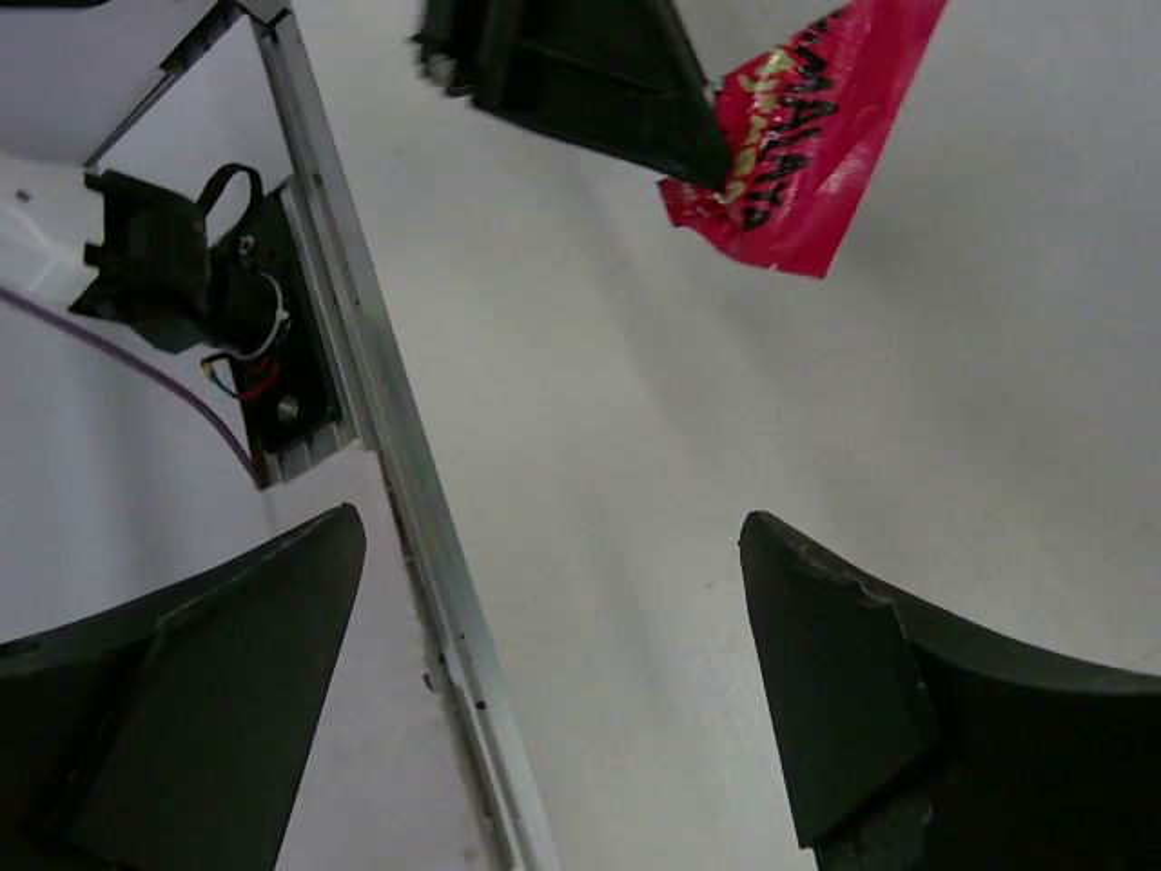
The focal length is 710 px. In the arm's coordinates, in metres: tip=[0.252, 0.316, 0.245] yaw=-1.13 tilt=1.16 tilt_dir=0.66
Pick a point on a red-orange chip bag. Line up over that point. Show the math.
Red-orange chip bag: at (808, 109)
Going straight down, the gripper lands at: (772, 570)
Error right in the picture: about 0.050 m
Error up in the picture: about 0.126 m
Picture right, in the arm's axes = (cos(yaw), sin(yaw)) = (cos(-1.13), sin(-1.13)) = (0.427, -0.904)
Picture up, in the arm's axes = (-sin(yaw), cos(yaw)) = (0.904, 0.427)
Move = error right * picture right + error up * picture up = 0.050 * (0.427, -0.904) + 0.126 * (0.904, 0.427) = (0.135, 0.009) m
Goal = tip + move = (0.252, 0.316) + (0.135, 0.009) = (0.387, 0.325) m
Length of the move = sqrt(0.135^2 + 0.009^2) = 0.135 m
Lined up before moving (within 0.02 m)? 0.135 >= 0.02, so no
